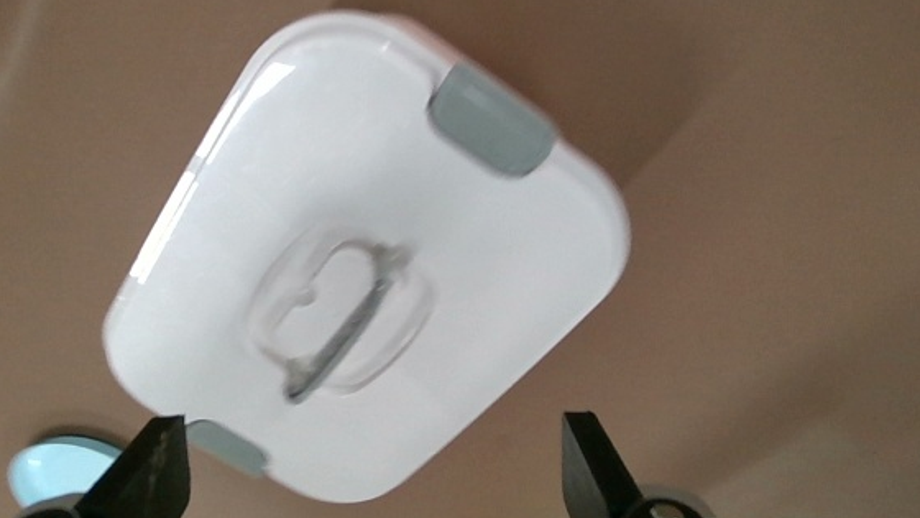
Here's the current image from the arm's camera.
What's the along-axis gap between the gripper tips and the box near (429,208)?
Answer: Roughly 7.6 in
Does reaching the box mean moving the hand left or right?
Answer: Right
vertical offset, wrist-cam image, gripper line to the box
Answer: 1.2 in up
